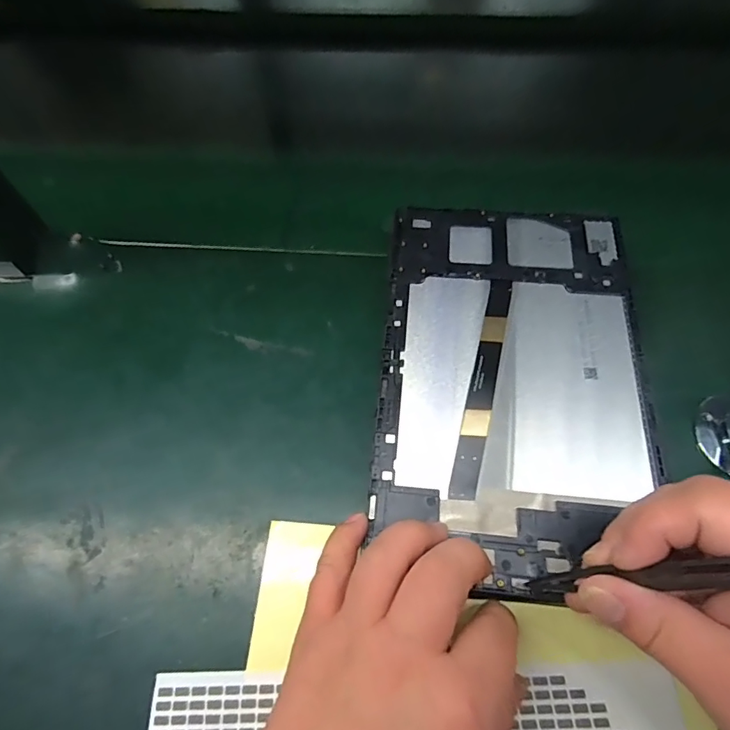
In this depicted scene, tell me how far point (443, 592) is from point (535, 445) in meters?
0.102

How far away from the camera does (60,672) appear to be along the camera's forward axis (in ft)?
0.747

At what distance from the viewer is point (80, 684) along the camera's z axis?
8.93 inches

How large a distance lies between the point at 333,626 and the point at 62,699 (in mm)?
141

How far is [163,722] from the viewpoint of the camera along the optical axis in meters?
0.224

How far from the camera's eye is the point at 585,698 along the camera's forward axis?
8.77 inches

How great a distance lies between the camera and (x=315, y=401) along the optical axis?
0.296 m

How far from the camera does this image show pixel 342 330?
1.050 ft

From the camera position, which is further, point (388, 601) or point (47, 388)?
point (47, 388)

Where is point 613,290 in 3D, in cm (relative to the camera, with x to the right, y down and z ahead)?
(15.6, -4.7, 29.7)

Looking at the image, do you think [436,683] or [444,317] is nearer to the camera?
[436,683]

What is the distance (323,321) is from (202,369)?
85mm

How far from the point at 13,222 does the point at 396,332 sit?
0.908 feet

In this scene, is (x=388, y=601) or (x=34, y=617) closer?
(x=388, y=601)

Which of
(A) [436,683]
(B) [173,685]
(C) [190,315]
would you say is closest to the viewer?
(A) [436,683]

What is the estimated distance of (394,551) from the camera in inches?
7.95

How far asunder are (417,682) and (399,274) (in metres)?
0.221

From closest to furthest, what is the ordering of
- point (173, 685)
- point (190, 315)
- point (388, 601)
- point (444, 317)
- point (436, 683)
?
1. point (436, 683)
2. point (388, 601)
3. point (173, 685)
4. point (444, 317)
5. point (190, 315)

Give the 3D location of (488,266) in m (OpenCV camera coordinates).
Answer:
(0.080, -0.064, 0.310)

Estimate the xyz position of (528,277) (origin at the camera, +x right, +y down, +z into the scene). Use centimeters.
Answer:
(10.4, -5.6, 30.3)

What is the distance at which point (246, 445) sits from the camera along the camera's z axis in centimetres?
28.4

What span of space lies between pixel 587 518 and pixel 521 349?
98mm

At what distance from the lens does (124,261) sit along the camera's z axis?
35.8 cm
